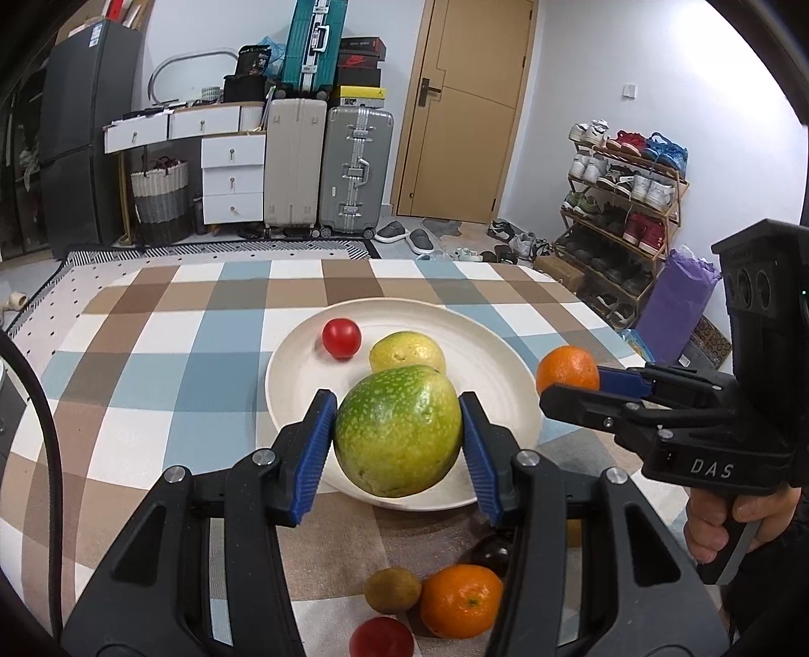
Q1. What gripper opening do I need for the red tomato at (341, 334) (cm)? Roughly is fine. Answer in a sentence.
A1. The red tomato at (341, 334) is roughly 4 cm across.

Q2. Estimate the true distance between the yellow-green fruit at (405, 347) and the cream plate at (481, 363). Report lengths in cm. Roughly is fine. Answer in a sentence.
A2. The actual distance between the yellow-green fruit at (405, 347) and the cream plate at (481, 363) is close to 10 cm.

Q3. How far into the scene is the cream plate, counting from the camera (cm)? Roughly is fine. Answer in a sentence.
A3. Relative to the camera, the cream plate sits at a depth of 29 cm.

